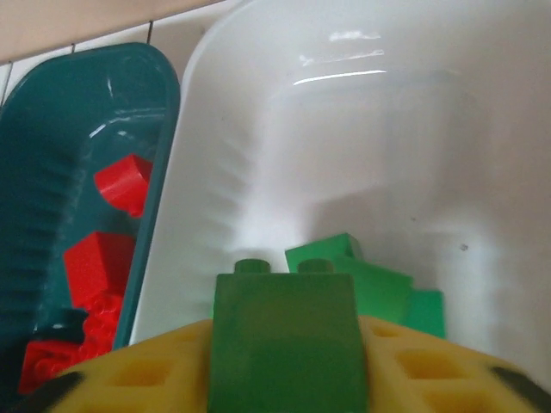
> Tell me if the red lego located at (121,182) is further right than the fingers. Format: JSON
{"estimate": false}
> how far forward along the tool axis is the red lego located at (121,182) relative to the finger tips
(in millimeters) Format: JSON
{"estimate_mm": 117}
